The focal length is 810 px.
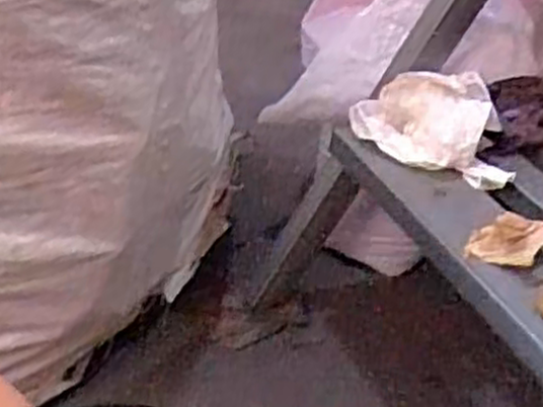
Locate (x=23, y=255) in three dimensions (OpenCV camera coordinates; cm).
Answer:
(-25.2, 5.3, 83.0)

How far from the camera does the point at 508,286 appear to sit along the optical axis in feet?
2.708

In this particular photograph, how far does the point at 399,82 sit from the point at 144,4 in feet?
1.127

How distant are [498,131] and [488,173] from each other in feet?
0.214

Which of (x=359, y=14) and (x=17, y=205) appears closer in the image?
(x=17, y=205)

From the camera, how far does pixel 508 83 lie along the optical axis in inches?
42.12

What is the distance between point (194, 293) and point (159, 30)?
1.492 feet

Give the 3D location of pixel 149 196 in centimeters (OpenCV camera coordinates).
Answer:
(-14.5, -0.8, 95.9)

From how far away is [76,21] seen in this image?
2.571ft

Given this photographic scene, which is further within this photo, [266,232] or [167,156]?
[266,232]

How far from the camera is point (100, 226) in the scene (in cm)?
88.3

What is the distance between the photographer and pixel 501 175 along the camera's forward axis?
3.111 feet

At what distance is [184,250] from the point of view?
115.0 cm

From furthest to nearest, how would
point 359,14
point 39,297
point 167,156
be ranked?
point 359,14
point 167,156
point 39,297

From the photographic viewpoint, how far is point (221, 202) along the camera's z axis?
1.225 meters

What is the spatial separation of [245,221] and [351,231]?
0.608 ft

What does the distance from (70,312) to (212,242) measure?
1.091 ft

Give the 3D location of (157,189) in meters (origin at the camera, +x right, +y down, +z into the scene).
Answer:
(-0.138, -0.017, 0.982)

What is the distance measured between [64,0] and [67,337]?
0.386 metres

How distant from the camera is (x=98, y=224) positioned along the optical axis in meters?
0.879

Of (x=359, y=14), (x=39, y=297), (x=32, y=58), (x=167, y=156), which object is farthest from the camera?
(x=359, y=14)

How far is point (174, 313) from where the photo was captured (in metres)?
1.149

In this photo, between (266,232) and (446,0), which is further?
(266,232)
